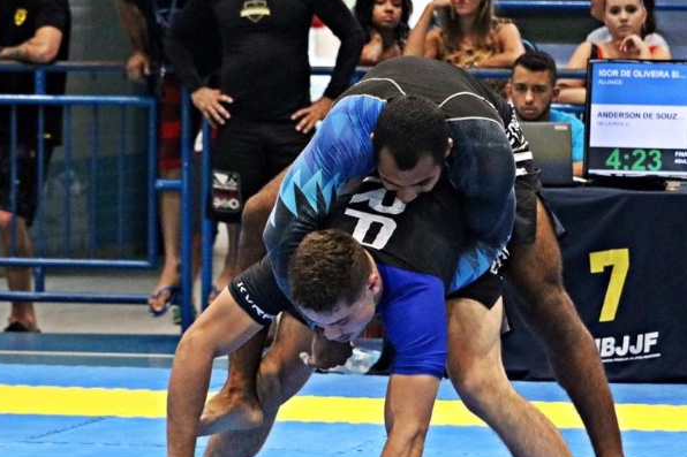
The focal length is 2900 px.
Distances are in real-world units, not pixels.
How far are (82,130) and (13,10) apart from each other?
524cm

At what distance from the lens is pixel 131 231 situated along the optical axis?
884 inches

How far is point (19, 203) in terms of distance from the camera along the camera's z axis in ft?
52.0

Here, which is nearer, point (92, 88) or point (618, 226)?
point (618, 226)

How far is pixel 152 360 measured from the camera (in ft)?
48.6

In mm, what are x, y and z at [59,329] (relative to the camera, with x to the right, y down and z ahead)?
(-1637, 584, 16715)

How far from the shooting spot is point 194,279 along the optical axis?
15266mm

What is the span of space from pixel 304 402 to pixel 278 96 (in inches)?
72.7

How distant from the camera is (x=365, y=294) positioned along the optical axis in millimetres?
7001

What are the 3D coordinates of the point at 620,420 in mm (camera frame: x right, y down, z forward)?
(1172, 814, 12239)

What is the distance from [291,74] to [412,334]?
700 cm

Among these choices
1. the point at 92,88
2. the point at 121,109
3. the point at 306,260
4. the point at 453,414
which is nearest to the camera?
the point at 306,260

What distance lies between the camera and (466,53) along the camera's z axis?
14769mm

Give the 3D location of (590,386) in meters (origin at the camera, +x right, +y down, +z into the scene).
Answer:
(0.72, 0.46, 8.44)

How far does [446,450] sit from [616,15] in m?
3.97

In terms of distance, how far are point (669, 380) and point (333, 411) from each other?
74.9 inches

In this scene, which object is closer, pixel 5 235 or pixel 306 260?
pixel 306 260

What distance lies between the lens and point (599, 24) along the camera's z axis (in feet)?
63.7

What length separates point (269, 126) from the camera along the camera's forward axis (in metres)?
14.2

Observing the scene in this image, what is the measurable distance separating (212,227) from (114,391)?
2.17 meters

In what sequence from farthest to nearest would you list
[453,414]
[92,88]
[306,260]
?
1. [92,88]
2. [453,414]
3. [306,260]

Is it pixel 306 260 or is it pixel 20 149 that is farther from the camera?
pixel 20 149

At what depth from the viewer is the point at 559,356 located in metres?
8.47
